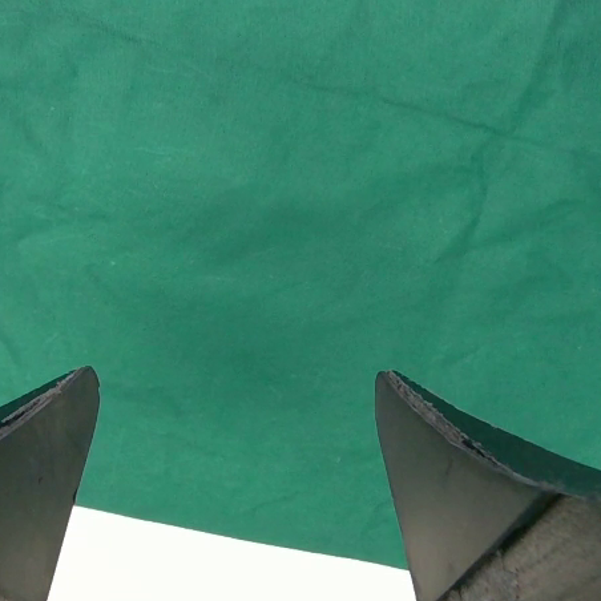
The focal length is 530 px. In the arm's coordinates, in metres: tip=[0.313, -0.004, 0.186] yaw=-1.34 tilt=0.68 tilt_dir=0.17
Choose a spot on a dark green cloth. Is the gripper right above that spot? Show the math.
Dark green cloth: at (241, 206)
Going straight down, the gripper lands at: (237, 290)
Error right in the image: about 0.002 m
Error up in the image: about 0.050 m
Image right, in the arm's axes = (cos(yaw), sin(yaw)) = (cos(-1.34), sin(-1.34)) = (0.229, -0.973)
Image up, in the arm's axes = (-sin(yaw), cos(yaw)) = (0.973, 0.229)
Move = error right * image right + error up * image up = 0.002 * (0.229, -0.973) + 0.050 * (0.973, 0.229) = (0.049, 0.010) m
New position = tip + move = (0.313, -0.004) + (0.049, 0.010) = (0.362, 0.006) m
Distance to move = sqrt(0.049^2 + 0.010^2) = 0.050 m
Lined up (within 0.02 m)? 0.050 >= 0.02, so no
